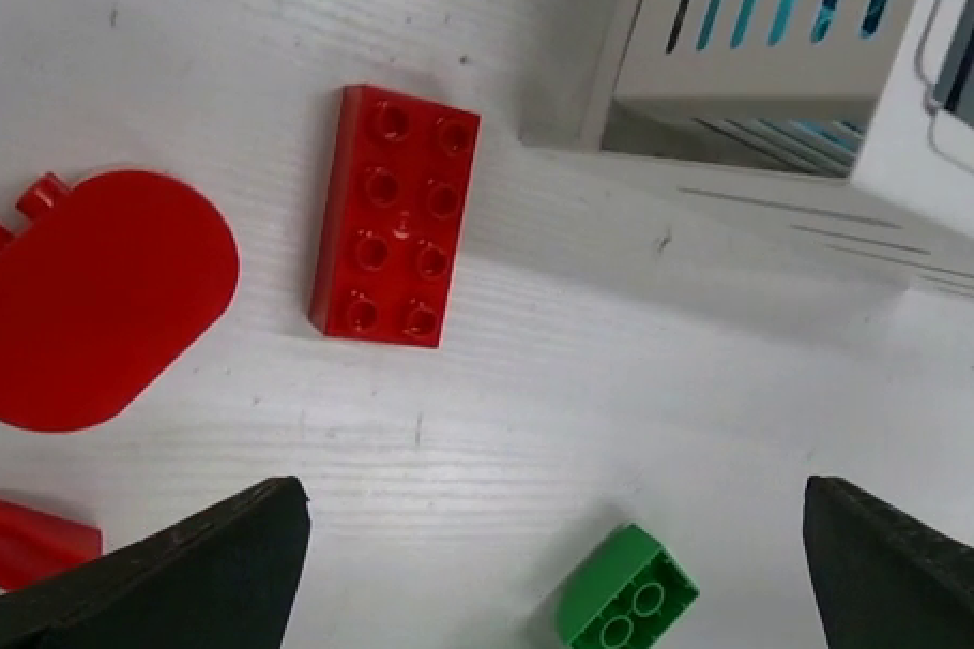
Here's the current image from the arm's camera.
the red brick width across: 1.4 in
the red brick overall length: 2.5 in
